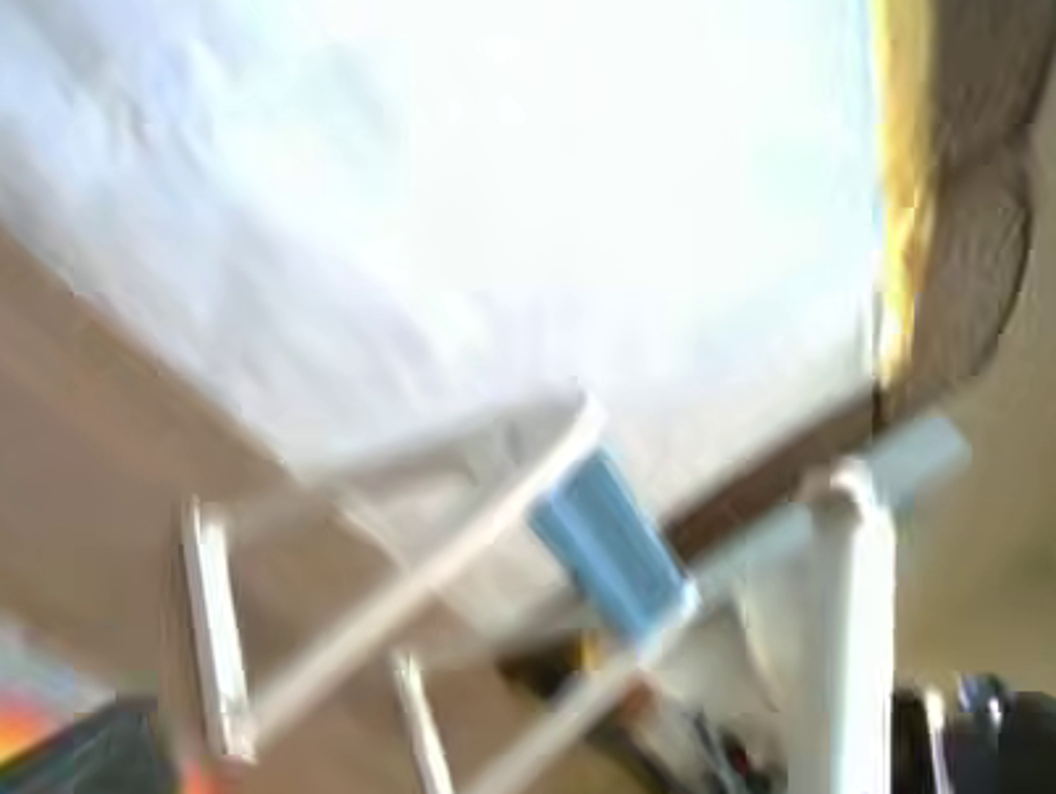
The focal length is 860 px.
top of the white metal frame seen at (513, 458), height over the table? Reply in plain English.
Measured up from the table, the highest point of the white metal frame seen at (513, 458) is at 10.3 inches.

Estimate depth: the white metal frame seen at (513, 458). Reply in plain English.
The white metal frame seen at (513, 458) lies at roughly 20.1 inches from the camera.

